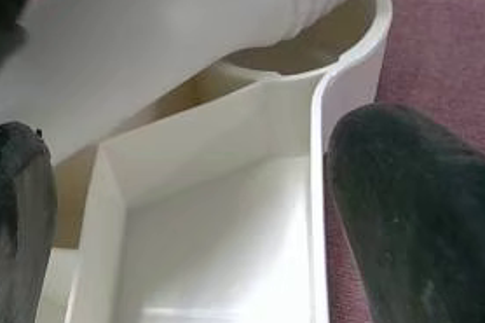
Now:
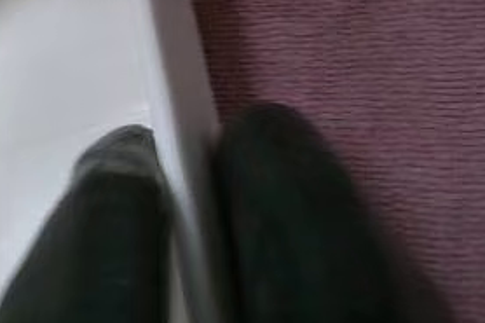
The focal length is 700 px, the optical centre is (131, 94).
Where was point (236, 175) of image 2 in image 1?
on the gripper
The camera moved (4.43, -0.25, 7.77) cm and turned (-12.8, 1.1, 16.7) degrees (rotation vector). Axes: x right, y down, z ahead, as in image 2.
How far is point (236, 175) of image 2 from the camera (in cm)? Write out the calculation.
Match in image 1: it moves with the camera, so can't triangulate
Estimated depth ~ 7.8 cm
